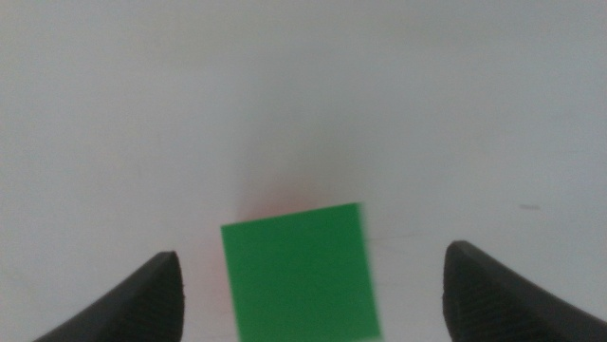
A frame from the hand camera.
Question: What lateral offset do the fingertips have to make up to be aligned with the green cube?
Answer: 6 mm left

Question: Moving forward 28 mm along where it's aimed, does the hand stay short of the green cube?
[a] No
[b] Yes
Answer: a

